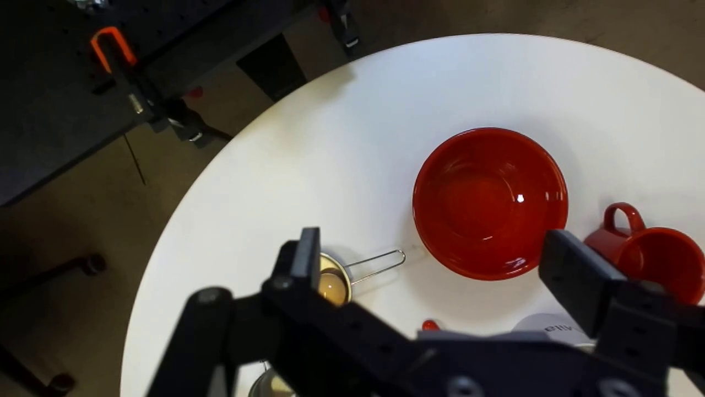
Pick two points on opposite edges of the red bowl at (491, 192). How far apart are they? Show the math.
Actual span ~ 14.8 cm
Edge pixels: (443, 265), (532, 141)
Span in pixels = sqrt((532 - 443)**2 + (265 - 141)**2) = 153 px
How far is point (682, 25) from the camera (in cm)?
114.5
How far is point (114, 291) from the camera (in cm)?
135.2
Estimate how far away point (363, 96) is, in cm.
50.0
